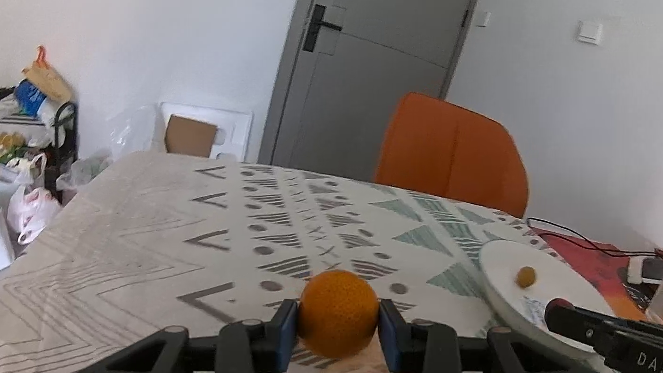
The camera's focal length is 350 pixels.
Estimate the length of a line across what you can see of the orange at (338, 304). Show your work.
Actual size ≈ 3.7 cm
Edge pixels: (335, 360), (341, 270)
Size in the image = √((341 − 335)² + (360 − 270)²) = 90 px
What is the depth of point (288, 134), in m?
1.675
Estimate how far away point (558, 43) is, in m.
1.026
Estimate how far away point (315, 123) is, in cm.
168.0
